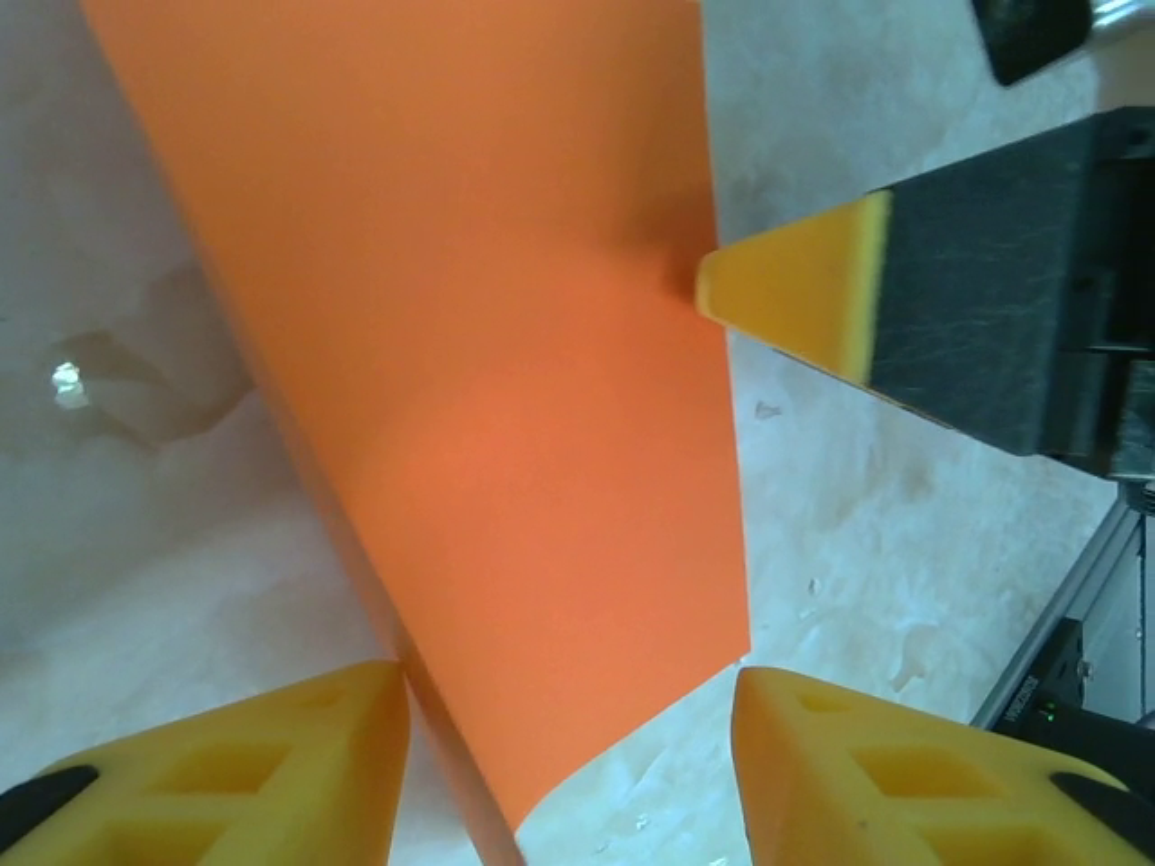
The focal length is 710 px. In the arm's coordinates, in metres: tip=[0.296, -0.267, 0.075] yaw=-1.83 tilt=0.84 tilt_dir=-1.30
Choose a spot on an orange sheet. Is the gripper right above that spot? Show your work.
Orange sheet: pixel (443, 199)
Spot straight below the gripper: (355, 598)
Gap right in the picture ~ 0.018 m
Gap up in the picture ~ 0.078 m
Picture right, in the arm's axes = (cos(yaw), sin(yaw)) = (cos(-1.83), sin(-1.83)) = (-0.256, -0.967)
Picture up, in the arm's axes = (-sin(yaw), cos(yaw)) = (0.967, -0.256)
Move = gap right * picture right + gap up * picture up = 0.018 * (-0.256, -0.967) + 0.078 * (0.967, -0.256) = (0.071, -0.037) m
New position = tip + move = (0.296, -0.267) + (0.071, -0.037) = (0.367, -0.304) m
Distance to move = sqrt(0.071**2 + (-0.037)**2) = 0.080 m
Lined up (within 0.02 m)? 0.080 >= 0.02, so no
